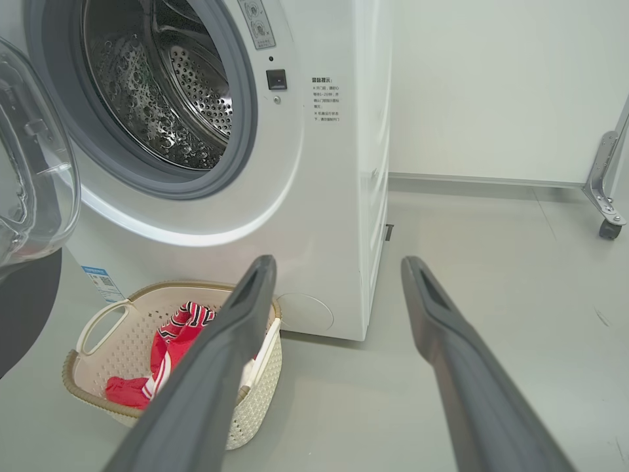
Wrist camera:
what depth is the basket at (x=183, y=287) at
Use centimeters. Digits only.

52.4

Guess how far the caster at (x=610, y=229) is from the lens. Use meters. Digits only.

0.726

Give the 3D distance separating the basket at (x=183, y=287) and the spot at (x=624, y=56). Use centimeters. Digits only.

101.3

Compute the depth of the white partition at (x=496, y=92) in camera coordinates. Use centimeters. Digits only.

78.7

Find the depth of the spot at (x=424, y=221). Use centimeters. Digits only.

87.4

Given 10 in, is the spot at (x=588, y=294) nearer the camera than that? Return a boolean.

false

